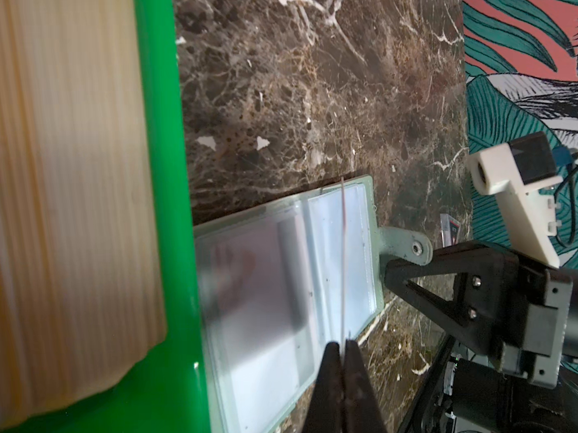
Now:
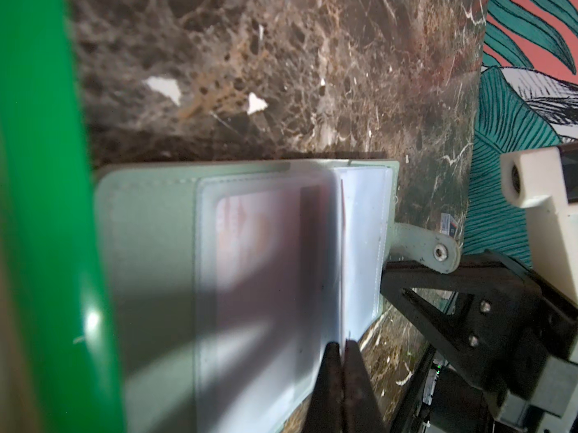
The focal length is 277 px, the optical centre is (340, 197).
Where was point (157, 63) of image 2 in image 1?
[202, 128]
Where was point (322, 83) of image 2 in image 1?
[308, 121]
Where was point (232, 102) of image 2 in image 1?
[246, 144]
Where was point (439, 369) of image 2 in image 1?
[457, 361]
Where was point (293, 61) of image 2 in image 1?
[285, 110]
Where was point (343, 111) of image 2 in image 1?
[328, 138]
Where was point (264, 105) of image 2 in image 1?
[267, 143]
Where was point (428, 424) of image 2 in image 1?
[452, 416]
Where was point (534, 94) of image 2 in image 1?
[521, 95]
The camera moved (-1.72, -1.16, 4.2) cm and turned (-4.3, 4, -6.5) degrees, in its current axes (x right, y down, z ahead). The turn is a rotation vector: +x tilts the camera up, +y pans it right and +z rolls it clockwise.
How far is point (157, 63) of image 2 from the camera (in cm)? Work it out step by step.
Same point in image 1: (202, 128)
Lens distortion: small, but non-square pixels can throw off triangulation
Depth ≈ 6.8 cm
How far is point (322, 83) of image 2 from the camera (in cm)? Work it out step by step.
Same point in image 1: (308, 121)
Lens distortion: small, but non-square pixels can throw off triangulation
Depth ≈ 12.1 cm
